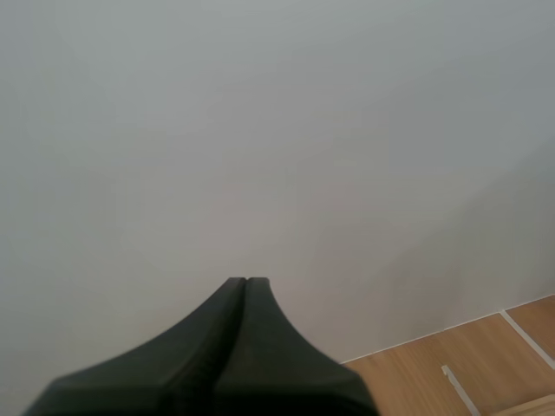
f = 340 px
Which one's further back, the surface at (438, 55) or the surface at (201, 332)?
the surface at (438, 55)

Between the surface at (227, 37) and the surface at (417, 258), what's closest to the camera?
the surface at (227, 37)

Estimate how far from the lens the surface at (360, 44) is. Round it.
~0.27 m

Does the surface at (140, 331) fall at a range of less than 0.7 m from the camera? Reply YES or NO.
YES

Depth of the surface at (440, 198) from the viewer? Round it.
~0.41 m

